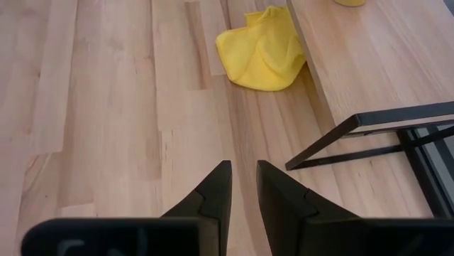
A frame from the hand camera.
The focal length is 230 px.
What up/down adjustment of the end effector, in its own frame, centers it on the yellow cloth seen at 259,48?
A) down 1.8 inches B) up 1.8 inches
B)
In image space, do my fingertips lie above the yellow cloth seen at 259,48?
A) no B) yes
A)
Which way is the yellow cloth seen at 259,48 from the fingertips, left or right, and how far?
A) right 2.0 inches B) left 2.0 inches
A)
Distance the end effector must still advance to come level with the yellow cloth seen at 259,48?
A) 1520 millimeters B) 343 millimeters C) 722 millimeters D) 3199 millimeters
B)
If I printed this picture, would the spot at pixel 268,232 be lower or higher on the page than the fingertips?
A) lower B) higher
A)
